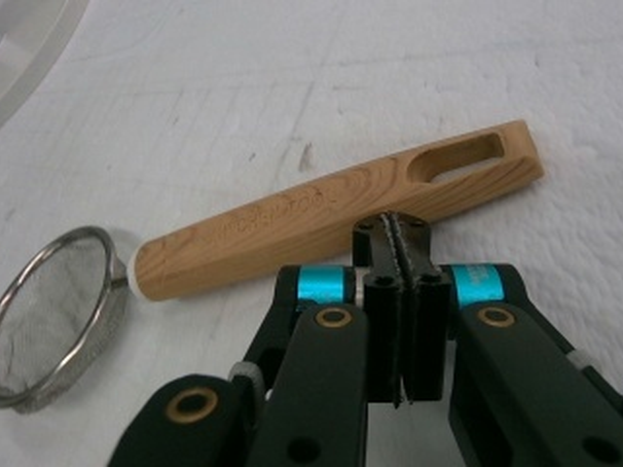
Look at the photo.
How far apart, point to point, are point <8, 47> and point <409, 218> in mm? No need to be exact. 384
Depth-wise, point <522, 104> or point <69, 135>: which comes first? point <522, 104>
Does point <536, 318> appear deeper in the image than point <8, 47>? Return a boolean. false
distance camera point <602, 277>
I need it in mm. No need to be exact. 82
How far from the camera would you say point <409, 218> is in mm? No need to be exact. 94
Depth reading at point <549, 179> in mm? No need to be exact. 96
